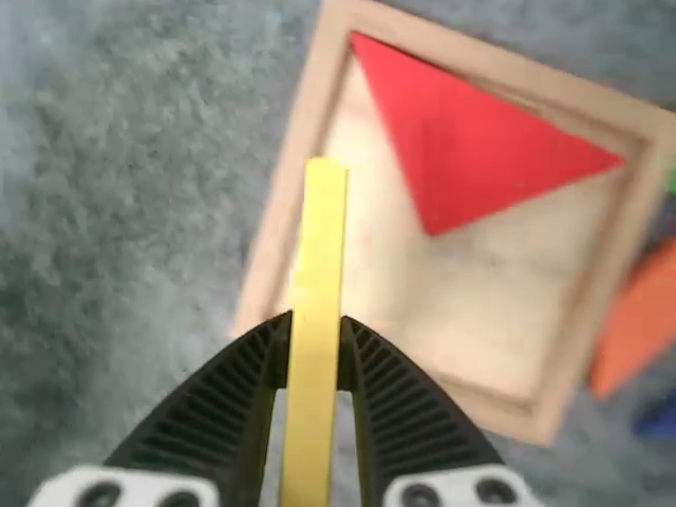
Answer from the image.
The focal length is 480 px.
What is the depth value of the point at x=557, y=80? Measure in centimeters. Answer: Depth: 15.2 centimeters.
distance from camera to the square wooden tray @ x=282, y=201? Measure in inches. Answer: Close to 6.3 inches.
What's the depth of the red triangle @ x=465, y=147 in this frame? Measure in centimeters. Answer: I'd say 15.4 centimeters.
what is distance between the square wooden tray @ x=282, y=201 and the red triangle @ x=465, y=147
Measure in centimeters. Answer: Somewhere around 6.2 centimeters.
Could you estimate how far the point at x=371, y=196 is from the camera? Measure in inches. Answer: Looks like 6.4 inches.
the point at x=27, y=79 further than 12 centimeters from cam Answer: Yes
